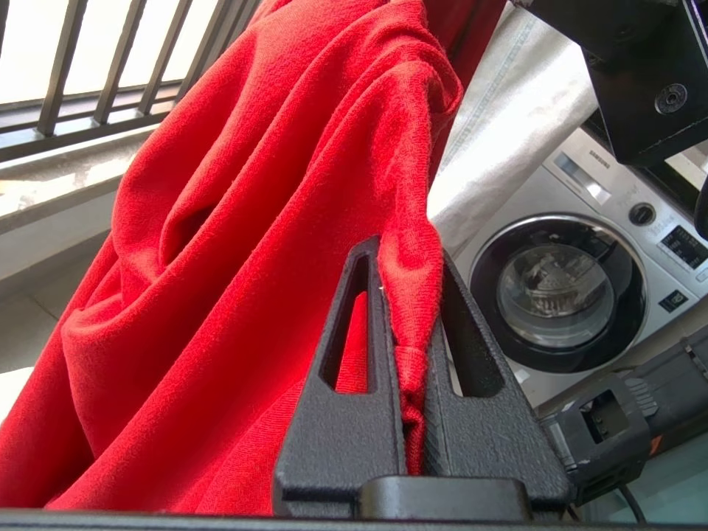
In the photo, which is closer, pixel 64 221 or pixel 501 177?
pixel 501 177

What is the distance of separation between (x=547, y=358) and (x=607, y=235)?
0.40 meters

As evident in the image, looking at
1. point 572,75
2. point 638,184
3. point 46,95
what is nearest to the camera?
point 572,75

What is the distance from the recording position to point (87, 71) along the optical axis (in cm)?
92.8

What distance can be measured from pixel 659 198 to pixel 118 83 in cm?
128.5

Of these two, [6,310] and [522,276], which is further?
[522,276]

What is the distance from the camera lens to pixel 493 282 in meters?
1.42

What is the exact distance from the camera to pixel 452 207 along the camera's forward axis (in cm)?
70.0

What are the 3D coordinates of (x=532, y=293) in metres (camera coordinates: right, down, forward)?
(0.576, 0.090, 1.548)

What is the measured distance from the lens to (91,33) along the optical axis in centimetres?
86.5

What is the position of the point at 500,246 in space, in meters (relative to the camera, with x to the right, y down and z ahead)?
(0.428, -0.054, 1.402)

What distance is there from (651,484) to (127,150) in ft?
5.58

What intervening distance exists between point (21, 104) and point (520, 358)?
136.7 cm

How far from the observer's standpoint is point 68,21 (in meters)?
0.76

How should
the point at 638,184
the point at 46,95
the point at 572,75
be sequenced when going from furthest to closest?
the point at 638,184, the point at 46,95, the point at 572,75

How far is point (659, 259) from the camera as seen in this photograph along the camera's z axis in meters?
1.27

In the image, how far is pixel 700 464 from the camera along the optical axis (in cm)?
133.1

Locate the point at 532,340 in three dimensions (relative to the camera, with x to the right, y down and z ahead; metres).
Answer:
(0.535, 0.225, 1.428)

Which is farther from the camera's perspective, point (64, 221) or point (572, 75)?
point (64, 221)

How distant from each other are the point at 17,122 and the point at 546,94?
88.0 centimetres

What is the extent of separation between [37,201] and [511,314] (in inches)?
48.48

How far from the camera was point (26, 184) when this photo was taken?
839 mm

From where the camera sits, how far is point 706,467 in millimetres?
1316
